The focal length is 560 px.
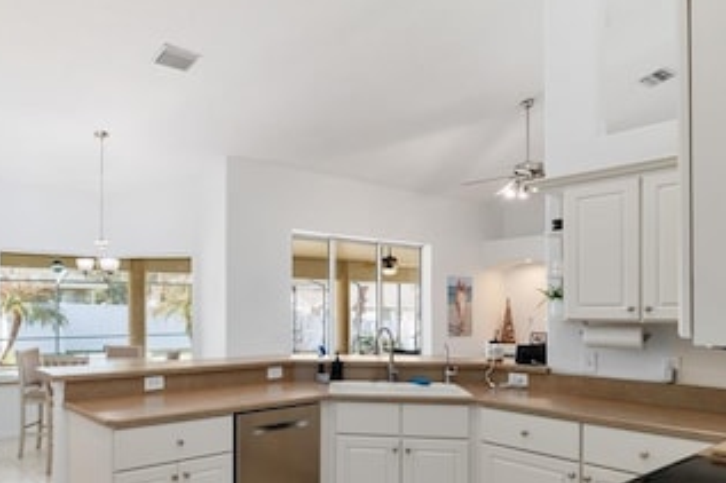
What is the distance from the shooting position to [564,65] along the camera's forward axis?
3.62 meters

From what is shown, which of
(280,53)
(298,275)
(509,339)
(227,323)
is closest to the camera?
(280,53)

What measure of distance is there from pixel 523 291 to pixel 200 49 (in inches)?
247

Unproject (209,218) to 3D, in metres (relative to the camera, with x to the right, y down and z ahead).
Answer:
(-1.69, -0.23, 5.87)

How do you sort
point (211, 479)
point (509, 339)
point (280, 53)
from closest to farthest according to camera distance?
point (211, 479) → point (280, 53) → point (509, 339)

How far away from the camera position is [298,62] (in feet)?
15.4

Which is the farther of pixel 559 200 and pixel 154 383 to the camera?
pixel 559 200

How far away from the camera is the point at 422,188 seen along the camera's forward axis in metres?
7.74

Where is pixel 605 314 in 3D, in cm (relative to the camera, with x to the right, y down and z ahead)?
(121, 42, 328)

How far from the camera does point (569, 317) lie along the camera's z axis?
11.2 ft

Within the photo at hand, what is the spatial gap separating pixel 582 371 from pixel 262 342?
3182 millimetres

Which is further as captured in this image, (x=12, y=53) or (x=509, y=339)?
(x=509, y=339)

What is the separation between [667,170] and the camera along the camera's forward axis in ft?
10.5

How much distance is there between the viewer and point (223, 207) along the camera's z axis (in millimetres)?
5629

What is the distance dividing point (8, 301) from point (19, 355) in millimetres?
1072

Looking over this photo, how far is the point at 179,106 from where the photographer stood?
4.88 m

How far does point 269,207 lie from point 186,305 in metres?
1.68

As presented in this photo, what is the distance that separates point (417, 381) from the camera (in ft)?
12.4

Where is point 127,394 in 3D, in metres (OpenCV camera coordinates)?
(-1.36, 0.88, 2.92)

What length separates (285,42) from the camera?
440 centimetres

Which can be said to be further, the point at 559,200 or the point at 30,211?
the point at 30,211

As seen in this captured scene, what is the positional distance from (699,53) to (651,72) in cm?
248

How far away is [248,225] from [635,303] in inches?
143
